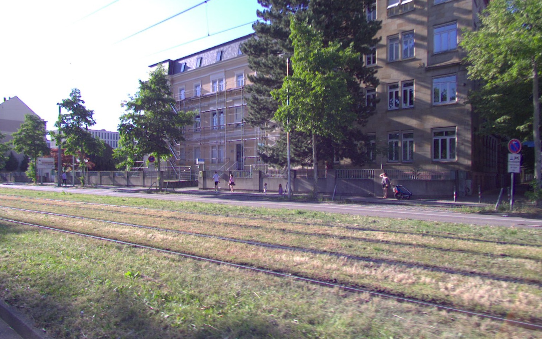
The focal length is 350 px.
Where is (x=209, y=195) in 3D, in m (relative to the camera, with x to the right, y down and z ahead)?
(-5.06, 2.08, 28.19)

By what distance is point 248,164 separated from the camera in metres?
41.4

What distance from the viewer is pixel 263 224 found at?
9.21 meters

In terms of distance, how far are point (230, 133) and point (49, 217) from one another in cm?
3357

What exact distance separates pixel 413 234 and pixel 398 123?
81.3 feet

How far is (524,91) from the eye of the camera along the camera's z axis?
1985 cm

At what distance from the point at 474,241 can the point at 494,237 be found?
131 centimetres

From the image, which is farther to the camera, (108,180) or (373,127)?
(108,180)

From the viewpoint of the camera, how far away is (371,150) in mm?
32464

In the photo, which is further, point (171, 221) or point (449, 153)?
point (449, 153)

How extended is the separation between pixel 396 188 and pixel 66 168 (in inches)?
2092

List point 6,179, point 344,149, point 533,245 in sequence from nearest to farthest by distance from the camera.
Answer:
point 533,245 < point 344,149 < point 6,179

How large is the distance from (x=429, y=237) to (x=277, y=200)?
15391 mm

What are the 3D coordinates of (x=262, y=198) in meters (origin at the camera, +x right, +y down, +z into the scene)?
(-0.65, 2.01, 24.84)

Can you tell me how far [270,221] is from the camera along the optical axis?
407 inches

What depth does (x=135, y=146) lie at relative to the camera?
29.6 m

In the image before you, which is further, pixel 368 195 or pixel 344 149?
pixel 344 149

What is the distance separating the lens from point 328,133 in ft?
77.8

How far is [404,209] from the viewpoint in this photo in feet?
58.1

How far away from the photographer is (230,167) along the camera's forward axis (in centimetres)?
4308

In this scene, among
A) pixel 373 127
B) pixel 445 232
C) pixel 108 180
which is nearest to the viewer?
pixel 445 232

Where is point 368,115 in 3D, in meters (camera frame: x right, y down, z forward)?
(7.64, -4.15, 28.42)

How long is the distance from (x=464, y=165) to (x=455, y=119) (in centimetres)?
352
